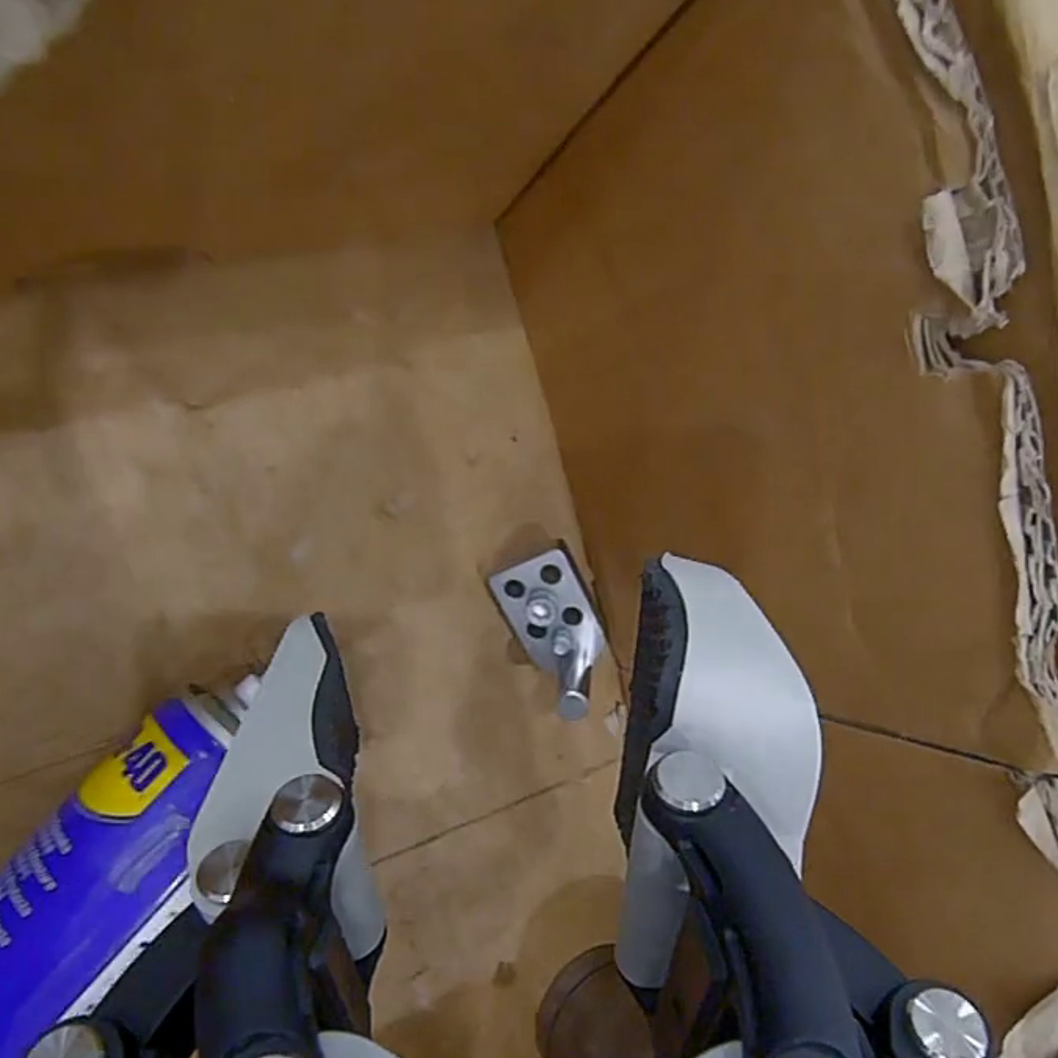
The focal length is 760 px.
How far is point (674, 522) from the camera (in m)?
0.197
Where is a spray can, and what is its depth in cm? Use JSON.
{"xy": [33, 953], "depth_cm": 15.6}
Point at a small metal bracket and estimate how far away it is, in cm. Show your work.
Pixel: (543, 597)
Edge pixels: (524, 562), (588, 684)
Size in the image = sqrt((588 - 524)**2 + (684 - 562)**2) = 138 px
Real size ~ 4.3 cm
Distance from the camera = focal length * real size / size in the image = 760 * 4.3 / 138 = 23.7 cm
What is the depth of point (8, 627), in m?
0.184
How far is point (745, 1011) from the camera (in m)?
0.070
